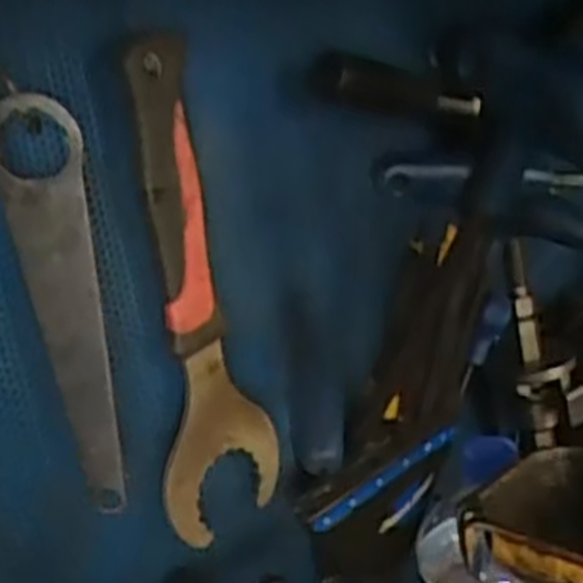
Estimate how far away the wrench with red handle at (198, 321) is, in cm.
50.1
